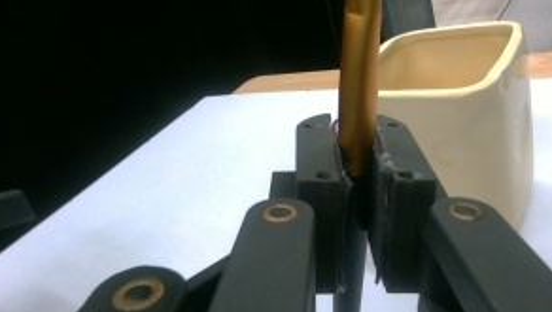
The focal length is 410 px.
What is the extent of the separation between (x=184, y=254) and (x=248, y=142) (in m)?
0.17

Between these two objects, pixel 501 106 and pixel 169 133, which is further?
pixel 169 133

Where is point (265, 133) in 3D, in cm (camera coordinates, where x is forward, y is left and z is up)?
(48.4, 1.1, 2.6)

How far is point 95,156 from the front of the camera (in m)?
1.23

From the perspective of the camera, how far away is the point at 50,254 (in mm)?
453

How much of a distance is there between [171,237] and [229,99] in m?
0.29

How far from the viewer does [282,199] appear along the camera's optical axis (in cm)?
8.0

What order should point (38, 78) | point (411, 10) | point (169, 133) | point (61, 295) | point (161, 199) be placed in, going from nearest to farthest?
point (61, 295), point (161, 199), point (169, 133), point (38, 78), point (411, 10)

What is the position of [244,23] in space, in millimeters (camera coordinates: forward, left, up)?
(1494, 107, 473)

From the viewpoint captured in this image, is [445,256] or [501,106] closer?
[445,256]

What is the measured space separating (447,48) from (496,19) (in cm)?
243.5

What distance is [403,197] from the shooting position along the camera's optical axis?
0.255ft

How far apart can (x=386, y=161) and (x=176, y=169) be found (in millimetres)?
436

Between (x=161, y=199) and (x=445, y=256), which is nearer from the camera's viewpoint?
(x=445, y=256)

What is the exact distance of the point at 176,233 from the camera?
0.38 meters

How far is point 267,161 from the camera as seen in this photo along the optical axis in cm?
42.6

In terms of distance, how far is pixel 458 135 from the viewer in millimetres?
189

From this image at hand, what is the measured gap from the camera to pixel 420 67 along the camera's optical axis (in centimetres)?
26.0

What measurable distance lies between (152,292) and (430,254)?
4.9cm

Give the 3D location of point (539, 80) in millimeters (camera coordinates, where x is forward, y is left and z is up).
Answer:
(357, -244, 70)

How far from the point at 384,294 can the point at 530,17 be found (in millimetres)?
2417

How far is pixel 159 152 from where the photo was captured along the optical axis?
1.839 ft

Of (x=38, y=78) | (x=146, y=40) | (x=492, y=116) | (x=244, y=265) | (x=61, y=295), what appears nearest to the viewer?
(x=244, y=265)
